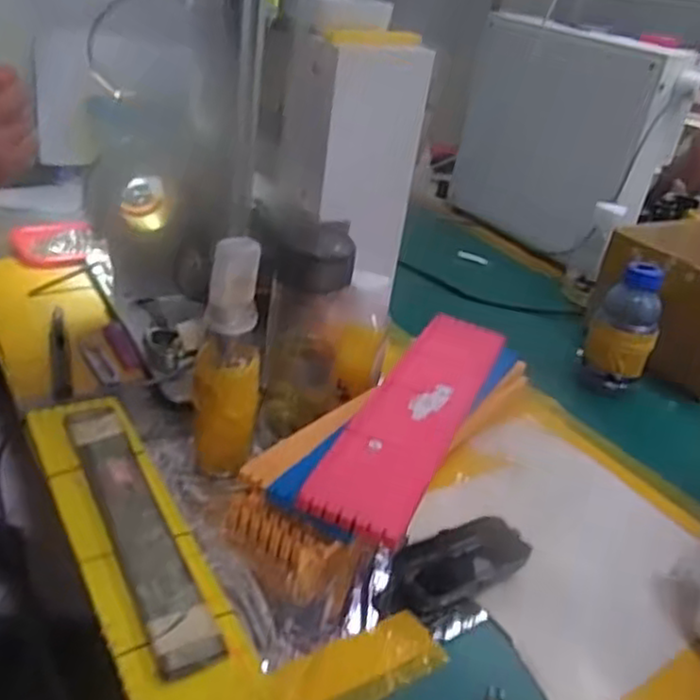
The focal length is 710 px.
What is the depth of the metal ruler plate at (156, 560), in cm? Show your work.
Opposite edges: (97, 410), (196, 672)
Actual size ≈ 21.8 cm
Size in the image = √((196 − 97)² + (672 − 410)²) = 280 px
Depth = focal length × actual size / size in the image = 710 × 21.8 / 280 = 55.3 cm
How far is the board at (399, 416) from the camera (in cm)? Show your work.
Opposite edges: (454, 317), (343, 527)
Actual size ≈ 21.7 cm
Size in the image = √((454 − 343)² + (527 − 317)²) = 238 px
Depth = focal length × actual size / size in the image = 710 × 21.7 / 238 = 64.7 cm
